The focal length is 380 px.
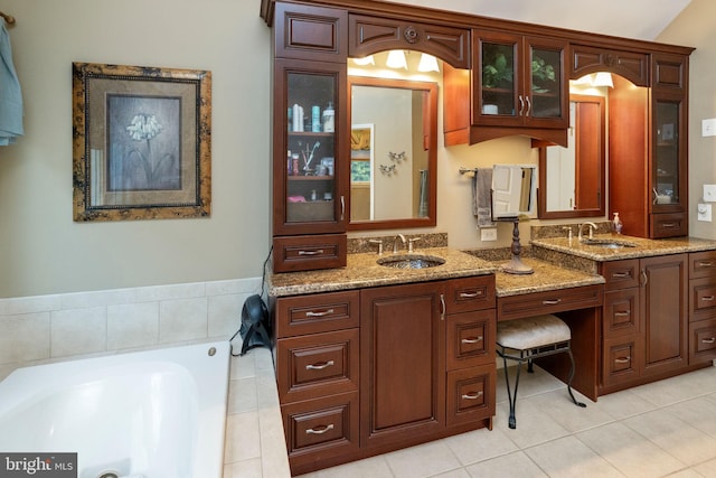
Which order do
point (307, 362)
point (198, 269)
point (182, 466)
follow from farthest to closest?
point (198, 269) → point (307, 362) → point (182, 466)

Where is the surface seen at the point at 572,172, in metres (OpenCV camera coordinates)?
(1.63, -0.50, 2.92)

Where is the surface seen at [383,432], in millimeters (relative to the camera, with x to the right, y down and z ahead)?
(124, 951, 1890)

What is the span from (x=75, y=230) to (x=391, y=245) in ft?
5.60

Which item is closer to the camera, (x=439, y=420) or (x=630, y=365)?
(x=439, y=420)

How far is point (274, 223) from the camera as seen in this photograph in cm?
187

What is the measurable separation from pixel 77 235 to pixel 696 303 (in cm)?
378

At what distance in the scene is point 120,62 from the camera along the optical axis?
6.26ft

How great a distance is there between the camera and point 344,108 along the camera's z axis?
1954 millimetres

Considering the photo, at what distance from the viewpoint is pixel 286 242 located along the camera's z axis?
6.23 ft

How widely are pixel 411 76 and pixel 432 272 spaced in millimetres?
1305

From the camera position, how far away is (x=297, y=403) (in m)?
1.73

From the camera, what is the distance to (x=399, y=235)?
2.45m

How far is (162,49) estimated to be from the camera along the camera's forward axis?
6.45 ft

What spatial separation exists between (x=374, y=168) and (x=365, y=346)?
112 cm

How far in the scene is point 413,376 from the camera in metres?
1.92

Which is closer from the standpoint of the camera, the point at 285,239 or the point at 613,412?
the point at 285,239

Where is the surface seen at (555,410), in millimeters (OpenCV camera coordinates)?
(1187, 1029, 2311)

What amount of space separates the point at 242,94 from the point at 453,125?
1.27 m

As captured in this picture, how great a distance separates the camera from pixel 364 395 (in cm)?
184

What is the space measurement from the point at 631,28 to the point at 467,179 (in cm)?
179

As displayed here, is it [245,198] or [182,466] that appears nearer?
[182,466]

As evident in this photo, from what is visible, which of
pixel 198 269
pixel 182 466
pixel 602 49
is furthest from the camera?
pixel 602 49
